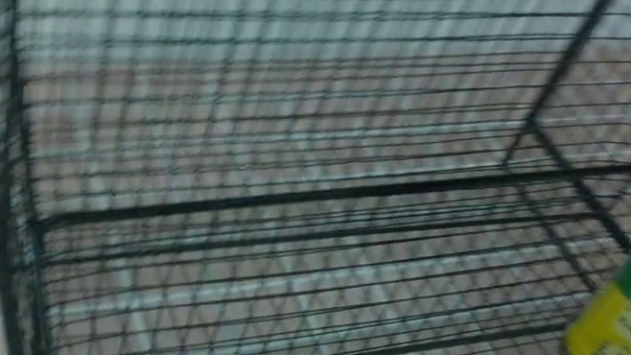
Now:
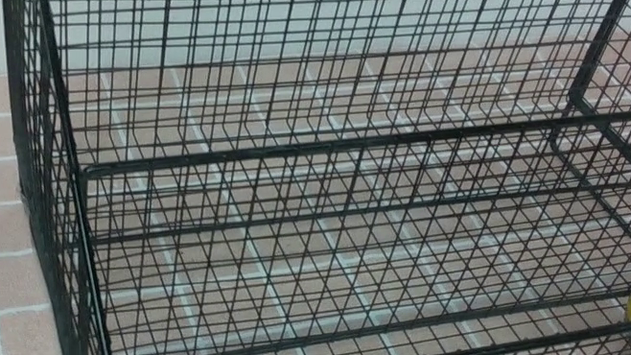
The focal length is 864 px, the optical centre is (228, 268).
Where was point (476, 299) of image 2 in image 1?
[421, 329]
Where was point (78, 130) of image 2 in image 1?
[37, 135]
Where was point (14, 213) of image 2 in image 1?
out of view
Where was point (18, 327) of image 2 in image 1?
out of view
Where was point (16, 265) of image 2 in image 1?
out of view
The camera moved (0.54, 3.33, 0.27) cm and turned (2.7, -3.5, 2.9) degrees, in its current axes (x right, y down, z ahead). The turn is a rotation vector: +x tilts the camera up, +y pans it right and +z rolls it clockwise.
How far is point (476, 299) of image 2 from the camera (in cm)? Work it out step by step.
Same point in image 1: (421, 329)
Lens distortion: small
Without the rotation = (421, 329) rotated by (-2.7, 3.5, -2.9) degrees = (482, 360)
Shift in y = 360 - 299 = 61 px
Pixels from centre = 360 - 268 = 92 px
Depth = (focal length * move down - pixels from centre * move ahead) / shift = (864 * 3.33 - 92 * 0.27) / 61 = (2877.12 - 24.84) / 61 = 2852.28 / 61 = 46.8 cm
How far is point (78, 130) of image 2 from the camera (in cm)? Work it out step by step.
Same point in image 1: (37, 135)
Lens distortion: small
Without the rotation = (37, 135) rotated by (-2.7, 3.5, -2.9) degrees = (87, 186)
Shift in y = 186 - 130 = 56 px
Pixels from centre = 186 - 268 = -82 px
Depth = (focal length * move down - pixels from centre * move ahead) / shift = (864 * 3.33 - (-82) * 0.27) / 56 = (2877.12 - (-22.14)) / 56 = 2899.26 / 56 = 51.8 cm
